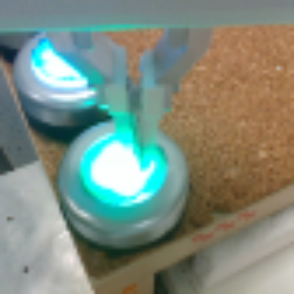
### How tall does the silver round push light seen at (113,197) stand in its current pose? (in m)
0.042

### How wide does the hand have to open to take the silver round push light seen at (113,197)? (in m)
0.062

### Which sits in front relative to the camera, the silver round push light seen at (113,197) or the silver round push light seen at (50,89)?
silver round push light seen at (113,197)

